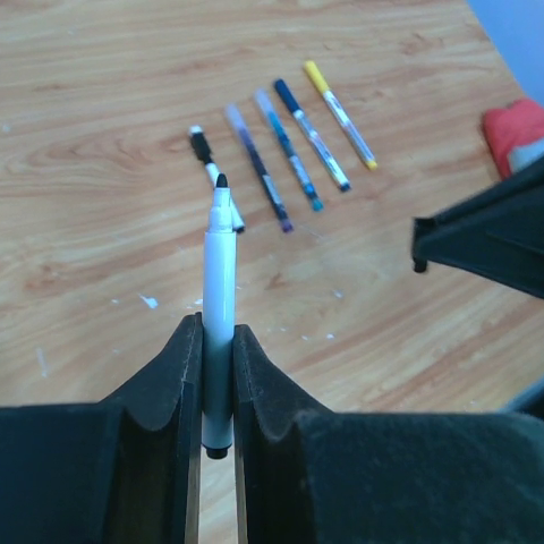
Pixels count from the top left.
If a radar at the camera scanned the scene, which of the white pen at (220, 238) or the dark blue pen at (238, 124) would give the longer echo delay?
The dark blue pen
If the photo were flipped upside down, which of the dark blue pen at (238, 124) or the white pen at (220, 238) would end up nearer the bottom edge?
The dark blue pen
